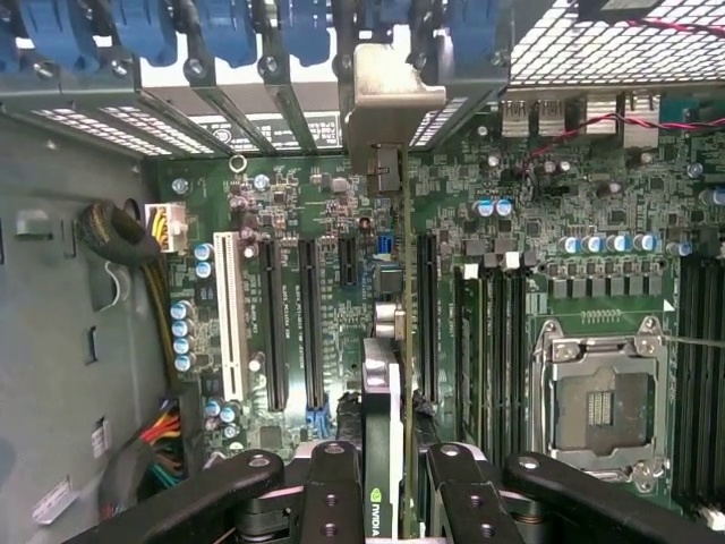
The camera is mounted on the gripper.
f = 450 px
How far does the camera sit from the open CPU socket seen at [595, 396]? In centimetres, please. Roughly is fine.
Maybe 24 centimetres.
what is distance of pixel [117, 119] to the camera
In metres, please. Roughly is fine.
Somewhere near 0.15 metres.
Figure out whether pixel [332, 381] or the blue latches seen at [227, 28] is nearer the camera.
The blue latches seen at [227, 28] is nearer.
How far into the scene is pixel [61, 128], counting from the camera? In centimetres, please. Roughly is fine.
15 centimetres or so.
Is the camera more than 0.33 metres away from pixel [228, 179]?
No.
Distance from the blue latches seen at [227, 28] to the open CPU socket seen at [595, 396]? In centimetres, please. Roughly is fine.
roughly 25 centimetres
